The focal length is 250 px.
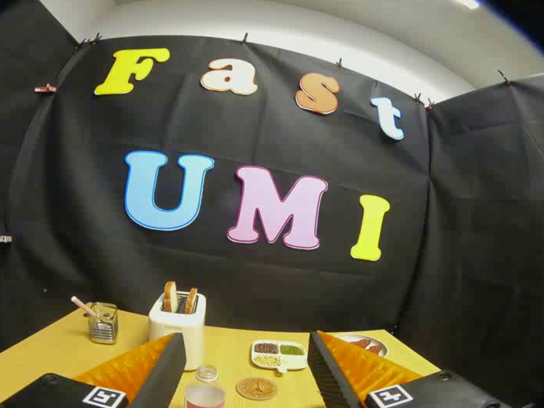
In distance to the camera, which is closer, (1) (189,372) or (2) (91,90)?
(1) (189,372)

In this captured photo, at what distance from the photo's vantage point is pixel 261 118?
936 mm

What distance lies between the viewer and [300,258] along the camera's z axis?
90.6cm

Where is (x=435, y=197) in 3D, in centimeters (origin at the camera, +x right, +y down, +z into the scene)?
(83.9, -6.5, 111.0)

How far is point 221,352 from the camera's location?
1.794 ft

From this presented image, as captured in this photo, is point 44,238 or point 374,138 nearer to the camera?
point 44,238

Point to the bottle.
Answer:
(204, 403)

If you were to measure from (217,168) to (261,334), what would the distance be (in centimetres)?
65.6

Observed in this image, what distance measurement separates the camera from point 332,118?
1.028 meters

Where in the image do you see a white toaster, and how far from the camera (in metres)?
(180, 327), 0.425 metres

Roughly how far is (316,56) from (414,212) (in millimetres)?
1022

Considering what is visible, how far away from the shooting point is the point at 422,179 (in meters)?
1.142

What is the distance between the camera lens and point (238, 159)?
0.892 meters

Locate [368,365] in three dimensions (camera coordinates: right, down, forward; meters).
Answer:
(0.048, 0.084, 0.089)

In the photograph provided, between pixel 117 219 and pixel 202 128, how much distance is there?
47.9cm

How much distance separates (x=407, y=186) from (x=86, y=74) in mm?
1593

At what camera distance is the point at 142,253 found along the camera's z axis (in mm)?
761

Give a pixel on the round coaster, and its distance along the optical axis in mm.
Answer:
[257,388], 402 mm

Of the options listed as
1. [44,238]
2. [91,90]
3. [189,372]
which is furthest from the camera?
[91,90]

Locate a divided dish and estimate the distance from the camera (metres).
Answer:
(279, 354), 0.564 metres

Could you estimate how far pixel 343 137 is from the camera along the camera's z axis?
1029 millimetres
